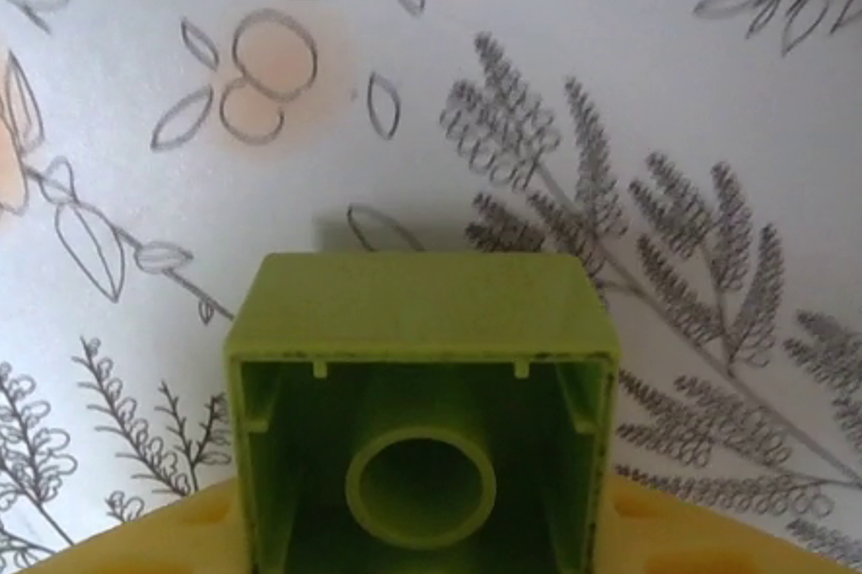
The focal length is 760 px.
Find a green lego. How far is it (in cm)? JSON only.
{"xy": [421, 399], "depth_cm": 6.9}
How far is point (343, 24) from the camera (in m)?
0.076
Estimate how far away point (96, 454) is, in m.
0.094
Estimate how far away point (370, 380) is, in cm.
7.5
